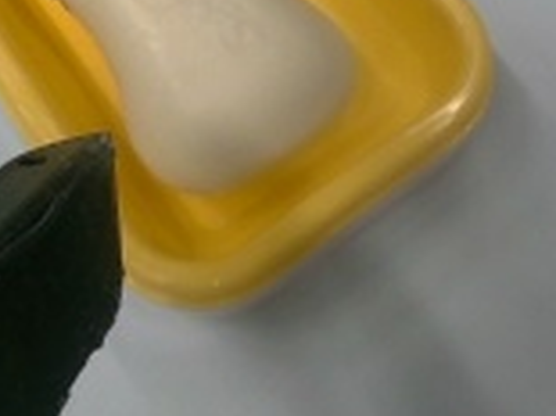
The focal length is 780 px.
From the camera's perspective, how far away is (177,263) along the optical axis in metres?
0.156

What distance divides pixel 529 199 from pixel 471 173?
0.62 inches

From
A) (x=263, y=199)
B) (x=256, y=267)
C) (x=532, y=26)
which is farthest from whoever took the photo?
(x=532, y=26)

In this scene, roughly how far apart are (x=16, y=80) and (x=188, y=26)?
38mm

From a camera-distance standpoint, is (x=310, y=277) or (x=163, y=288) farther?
(x=310, y=277)

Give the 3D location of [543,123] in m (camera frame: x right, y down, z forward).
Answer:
(0.070, -0.022, 0.198)

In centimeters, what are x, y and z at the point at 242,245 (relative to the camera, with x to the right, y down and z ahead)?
(-0.7, 0.7, 15.9)

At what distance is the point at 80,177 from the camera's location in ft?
0.285

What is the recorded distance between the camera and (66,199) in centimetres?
8.4

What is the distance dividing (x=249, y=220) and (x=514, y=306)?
2.71 inches

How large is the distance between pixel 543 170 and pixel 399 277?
0.154 ft

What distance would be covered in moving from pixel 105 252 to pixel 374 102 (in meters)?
0.109

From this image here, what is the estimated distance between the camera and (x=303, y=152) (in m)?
0.181

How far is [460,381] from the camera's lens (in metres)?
0.185

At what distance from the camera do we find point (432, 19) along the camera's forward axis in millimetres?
171

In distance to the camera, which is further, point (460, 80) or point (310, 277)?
point (310, 277)

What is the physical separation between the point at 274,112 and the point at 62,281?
8.3 cm

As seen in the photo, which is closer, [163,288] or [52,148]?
[52,148]

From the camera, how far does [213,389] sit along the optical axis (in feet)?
0.611

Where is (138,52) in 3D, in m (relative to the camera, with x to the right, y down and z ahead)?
(-0.028, -0.032, 0.162)

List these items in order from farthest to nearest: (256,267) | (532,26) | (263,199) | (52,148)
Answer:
(532,26)
(263,199)
(256,267)
(52,148)

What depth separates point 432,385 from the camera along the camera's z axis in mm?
185

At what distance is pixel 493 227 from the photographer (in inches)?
7.58
